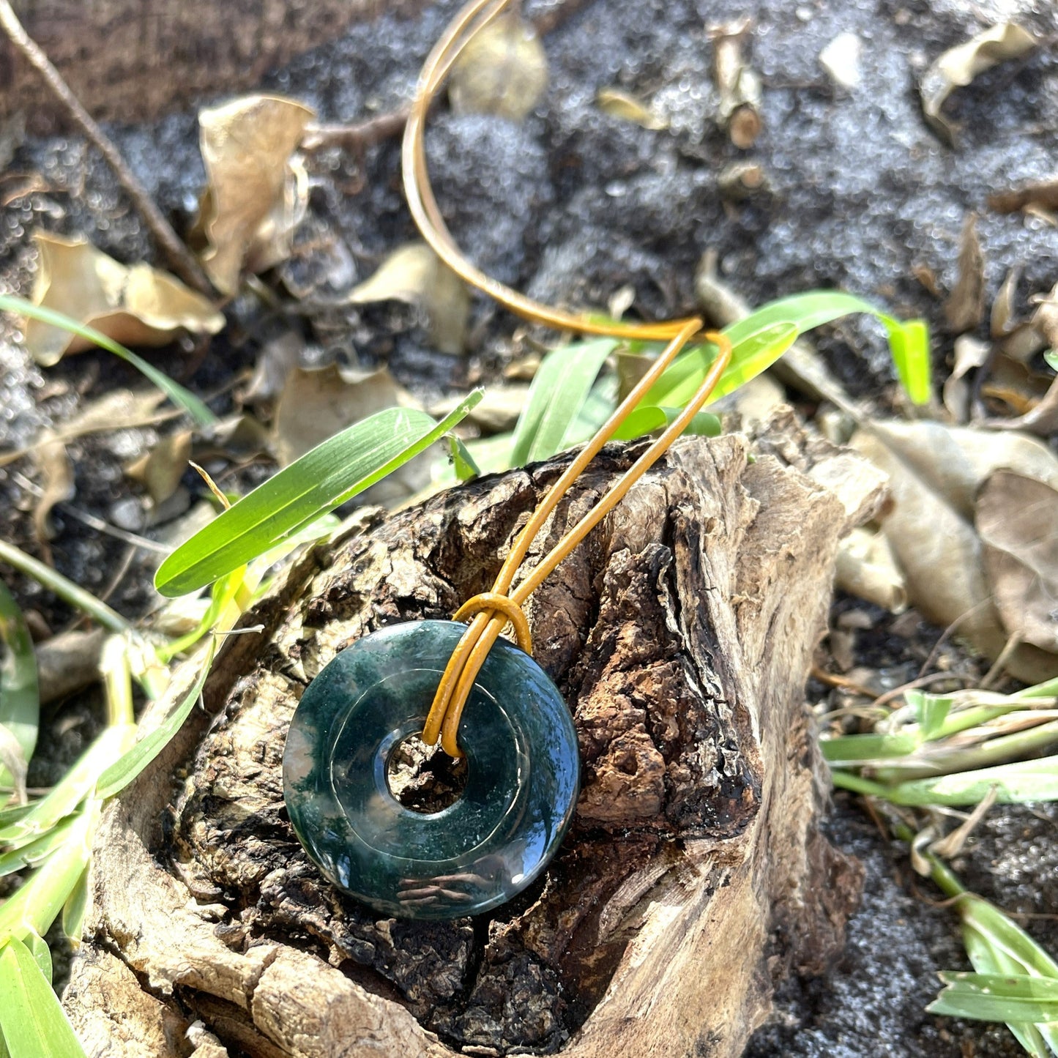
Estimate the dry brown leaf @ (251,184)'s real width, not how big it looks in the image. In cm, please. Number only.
2.1
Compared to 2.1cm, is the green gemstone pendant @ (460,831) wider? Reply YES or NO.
YES.
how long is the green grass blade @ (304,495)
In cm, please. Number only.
5.6
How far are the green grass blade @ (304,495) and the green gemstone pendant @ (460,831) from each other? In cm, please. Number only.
5.6
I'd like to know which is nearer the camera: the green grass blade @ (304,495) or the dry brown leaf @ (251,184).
green grass blade
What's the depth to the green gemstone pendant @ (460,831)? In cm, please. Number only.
20.8
